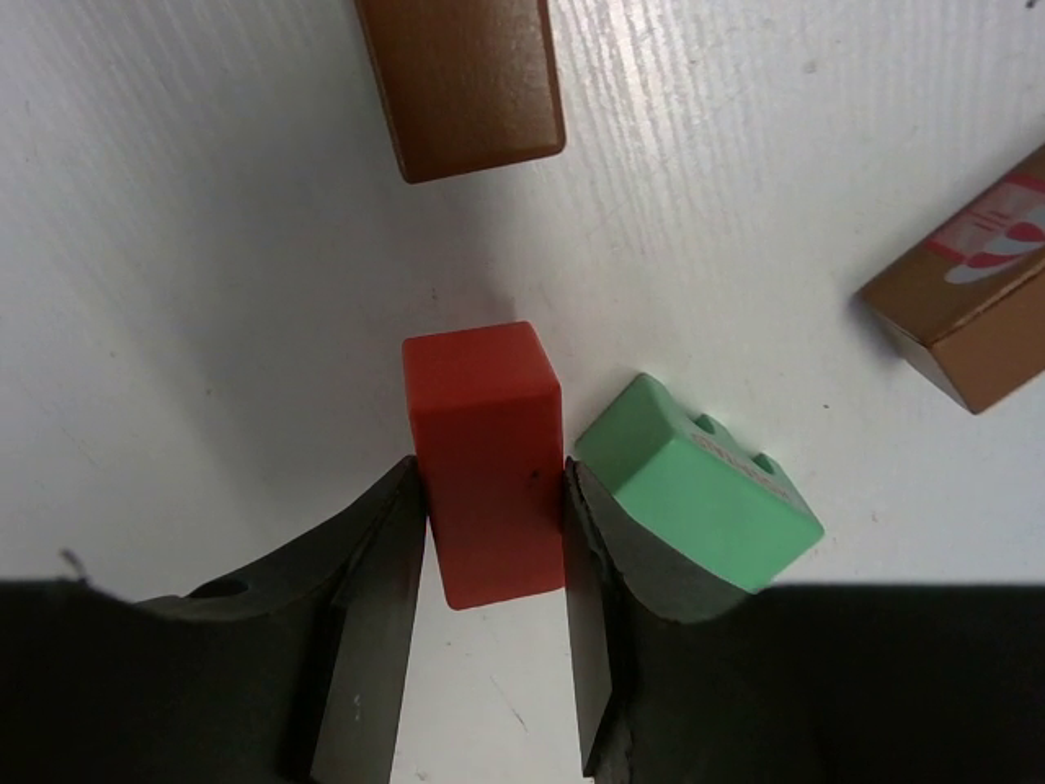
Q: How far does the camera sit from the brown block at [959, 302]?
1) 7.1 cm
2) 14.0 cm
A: 2) 14.0 cm
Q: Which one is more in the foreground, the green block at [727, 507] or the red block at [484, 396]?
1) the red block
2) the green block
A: 1) the red block
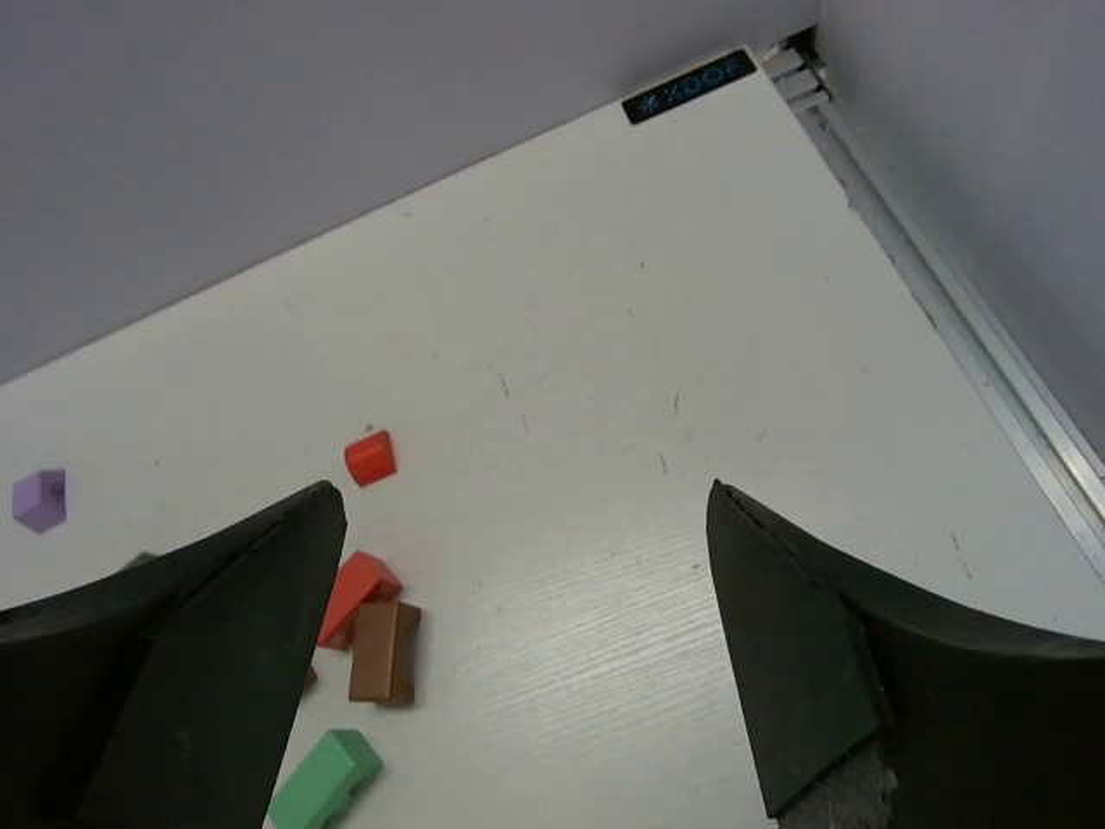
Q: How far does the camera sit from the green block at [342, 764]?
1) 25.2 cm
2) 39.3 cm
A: 2) 39.3 cm
